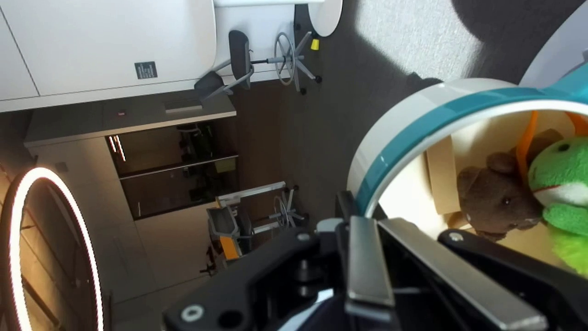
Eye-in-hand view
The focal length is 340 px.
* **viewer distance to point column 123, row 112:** 6.513 m
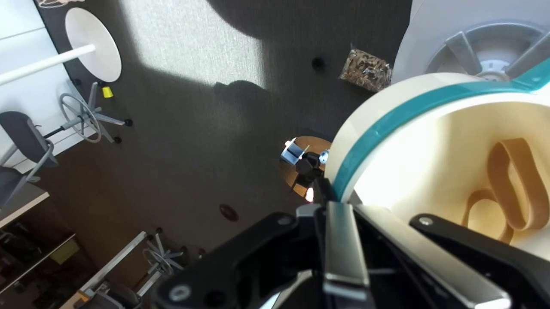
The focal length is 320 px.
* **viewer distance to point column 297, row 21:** 1.689 m
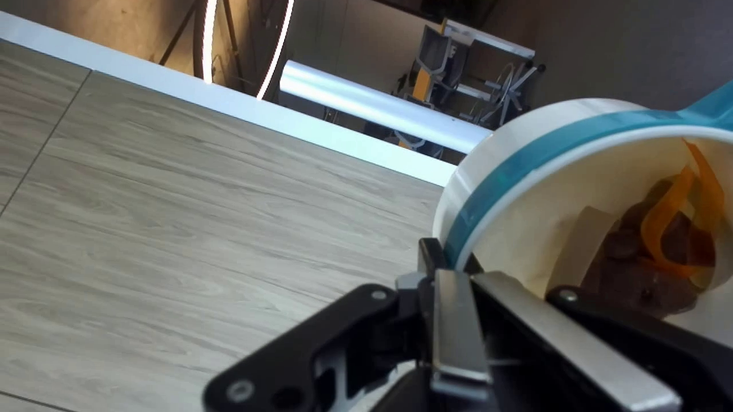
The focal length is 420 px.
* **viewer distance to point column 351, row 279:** 1.409 m
